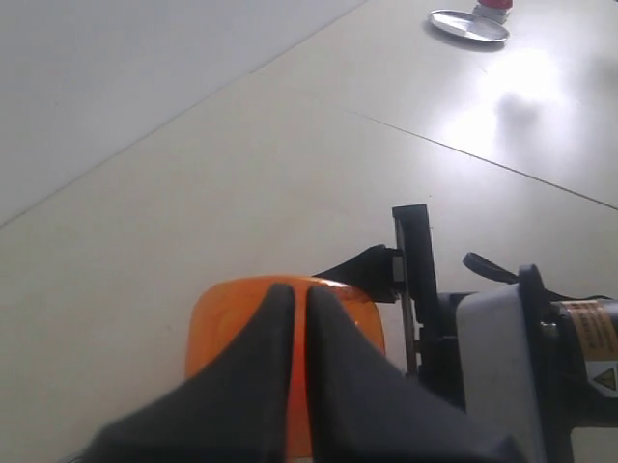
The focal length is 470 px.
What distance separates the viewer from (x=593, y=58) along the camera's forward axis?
1.02 metres

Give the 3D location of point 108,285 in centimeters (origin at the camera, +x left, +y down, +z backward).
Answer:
(19.0, 7.2, -45.7)

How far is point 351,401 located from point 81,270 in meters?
0.46

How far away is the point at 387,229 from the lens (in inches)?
21.96

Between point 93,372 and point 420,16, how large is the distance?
103.2 centimetres

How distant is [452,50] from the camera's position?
3.238 feet

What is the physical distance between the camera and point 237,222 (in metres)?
0.54

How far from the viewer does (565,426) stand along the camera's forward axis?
161 millimetres

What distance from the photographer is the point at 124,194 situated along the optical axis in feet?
1.83

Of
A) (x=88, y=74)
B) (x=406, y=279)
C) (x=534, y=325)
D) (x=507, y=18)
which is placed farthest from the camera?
(x=507, y=18)

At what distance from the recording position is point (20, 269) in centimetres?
45.7

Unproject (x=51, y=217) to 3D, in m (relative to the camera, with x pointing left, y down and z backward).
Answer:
(0.276, 0.008, -0.518)

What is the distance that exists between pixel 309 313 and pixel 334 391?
32mm

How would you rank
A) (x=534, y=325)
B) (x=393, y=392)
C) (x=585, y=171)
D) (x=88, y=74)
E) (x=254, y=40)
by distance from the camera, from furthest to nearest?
(x=254, y=40), (x=585, y=171), (x=88, y=74), (x=534, y=325), (x=393, y=392)

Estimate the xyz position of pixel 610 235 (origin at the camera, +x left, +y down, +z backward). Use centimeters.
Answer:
(-37.2, 3.2, -58.9)

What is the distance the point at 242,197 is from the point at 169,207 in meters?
0.09

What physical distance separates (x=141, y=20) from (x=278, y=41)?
340mm

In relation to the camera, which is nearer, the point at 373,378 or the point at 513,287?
the point at 373,378

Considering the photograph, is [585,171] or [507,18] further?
[507,18]

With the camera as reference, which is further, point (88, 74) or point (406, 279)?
point (88, 74)

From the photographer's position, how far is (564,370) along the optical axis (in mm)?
207

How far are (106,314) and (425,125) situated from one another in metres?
0.53

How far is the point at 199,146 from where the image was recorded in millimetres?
647
